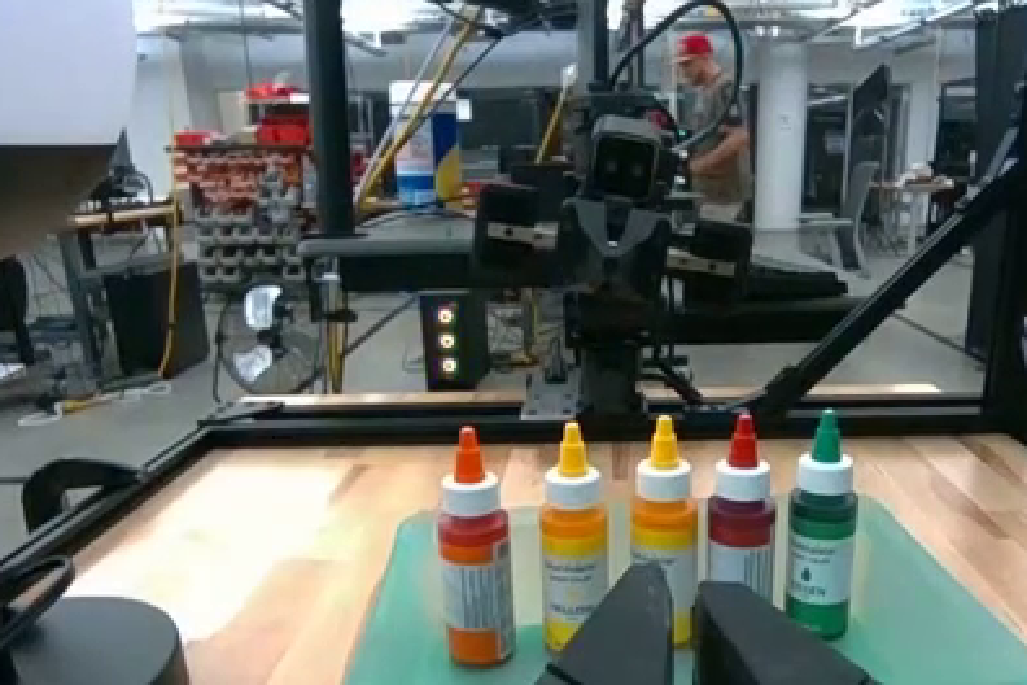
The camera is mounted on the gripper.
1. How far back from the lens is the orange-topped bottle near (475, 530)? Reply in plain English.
That's 16.6 inches.
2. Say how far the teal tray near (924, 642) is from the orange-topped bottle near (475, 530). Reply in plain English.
It's about 8.9 inches.
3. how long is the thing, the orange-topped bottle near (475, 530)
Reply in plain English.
My estimate is 4.9 inches.
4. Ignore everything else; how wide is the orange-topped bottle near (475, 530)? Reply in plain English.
I'd say 1.4 inches.
